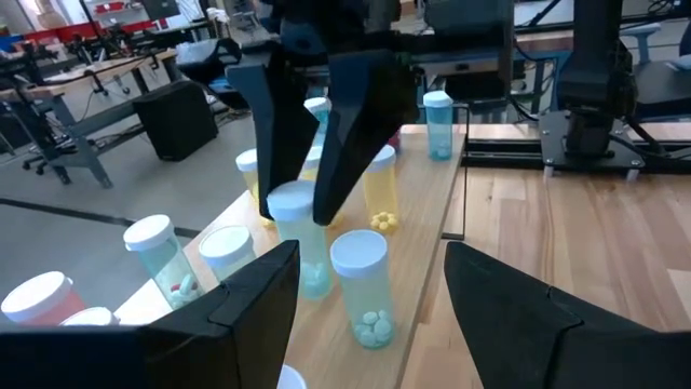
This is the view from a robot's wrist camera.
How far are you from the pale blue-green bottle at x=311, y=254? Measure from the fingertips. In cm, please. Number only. 8.0
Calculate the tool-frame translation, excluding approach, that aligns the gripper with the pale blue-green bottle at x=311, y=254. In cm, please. left by 2.9, down by 3.5
